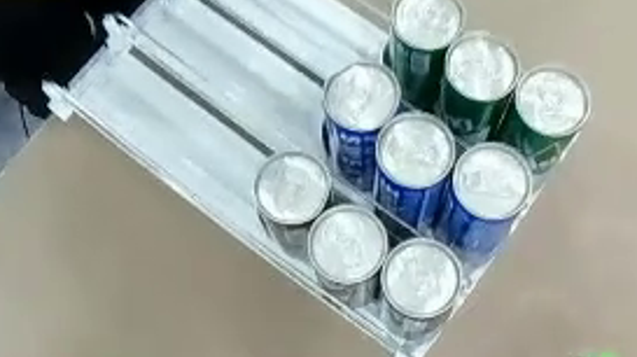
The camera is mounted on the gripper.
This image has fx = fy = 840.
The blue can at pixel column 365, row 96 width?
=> 1.5 inches.
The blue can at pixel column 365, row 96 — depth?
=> 22.0 inches.
